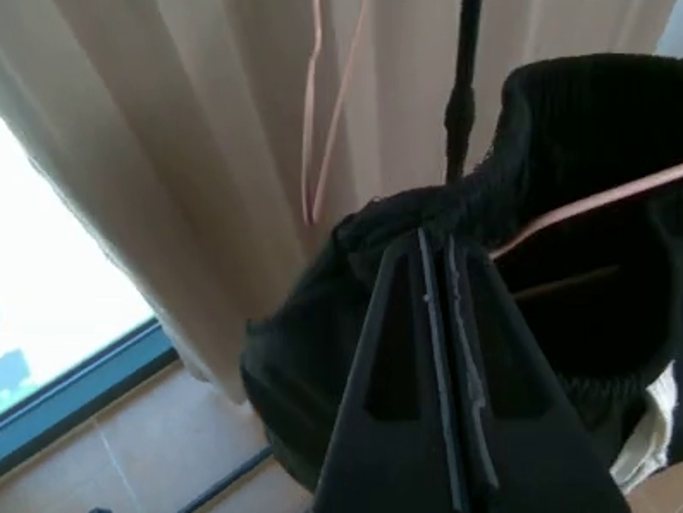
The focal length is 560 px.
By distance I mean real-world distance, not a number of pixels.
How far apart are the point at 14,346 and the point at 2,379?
0.315 feet

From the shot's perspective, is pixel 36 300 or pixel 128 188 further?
pixel 36 300

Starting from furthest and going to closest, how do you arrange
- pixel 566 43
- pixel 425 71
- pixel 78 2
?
pixel 566 43, pixel 425 71, pixel 78 2

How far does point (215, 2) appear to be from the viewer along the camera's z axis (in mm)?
704

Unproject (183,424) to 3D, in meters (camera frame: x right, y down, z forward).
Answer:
(-0.350, 0.375, 1.273)

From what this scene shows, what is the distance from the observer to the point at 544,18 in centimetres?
103.4

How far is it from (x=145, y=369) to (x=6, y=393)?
0.920ft

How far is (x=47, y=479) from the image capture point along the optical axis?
1238 mm

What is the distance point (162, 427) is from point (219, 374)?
254 mm

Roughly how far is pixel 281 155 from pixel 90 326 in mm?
637

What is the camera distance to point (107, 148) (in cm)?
73.0

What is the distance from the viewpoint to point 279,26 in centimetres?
75.2

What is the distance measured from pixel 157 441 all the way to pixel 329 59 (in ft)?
2.993

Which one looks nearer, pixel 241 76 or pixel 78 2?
pixel 78 2

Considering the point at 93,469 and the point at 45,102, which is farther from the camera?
the point at 93,469

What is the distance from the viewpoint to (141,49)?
2.169 feet

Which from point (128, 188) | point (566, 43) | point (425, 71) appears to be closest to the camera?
point (128, 188)

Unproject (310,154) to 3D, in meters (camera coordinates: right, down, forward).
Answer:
(-0.049, -0.169, 0.944)

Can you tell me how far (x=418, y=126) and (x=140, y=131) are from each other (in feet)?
1.679

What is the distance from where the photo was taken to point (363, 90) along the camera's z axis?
0.905 metres

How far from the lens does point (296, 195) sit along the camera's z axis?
103.3 cm

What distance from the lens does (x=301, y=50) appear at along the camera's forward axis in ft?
2.565

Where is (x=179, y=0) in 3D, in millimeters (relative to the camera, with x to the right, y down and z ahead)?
(-177, -282, 645)
